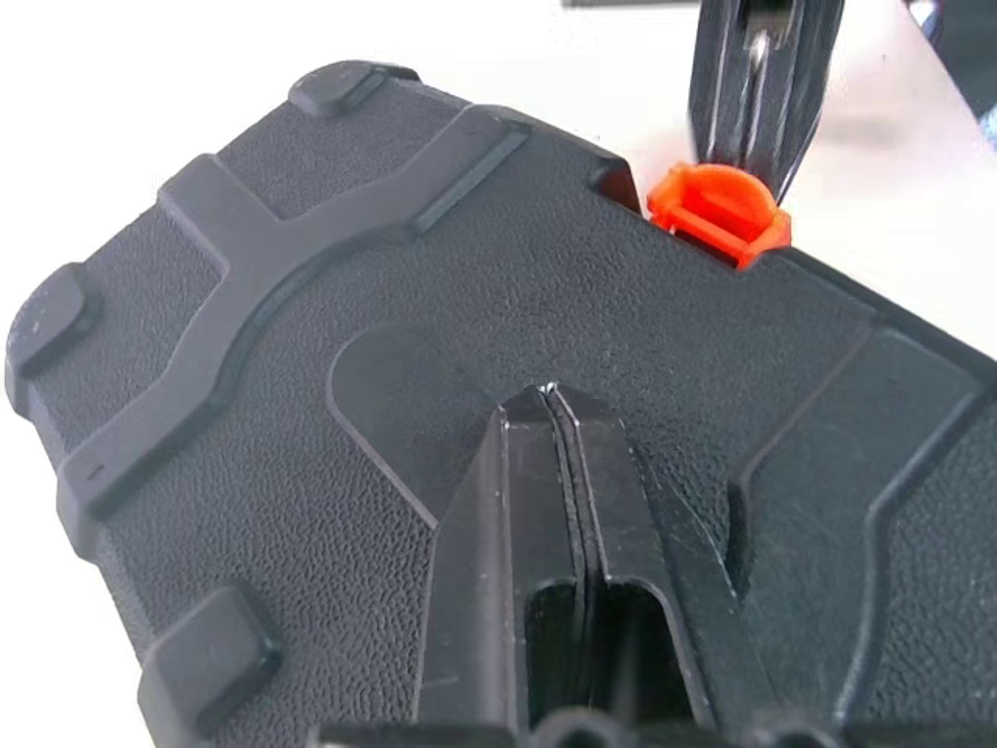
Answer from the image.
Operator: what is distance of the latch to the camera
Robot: 125 mm
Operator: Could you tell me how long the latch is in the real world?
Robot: 29 mm
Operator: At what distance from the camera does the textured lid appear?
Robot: 140 mm
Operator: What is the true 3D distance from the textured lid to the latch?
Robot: 72 mm
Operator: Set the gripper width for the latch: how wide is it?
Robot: 17 mm
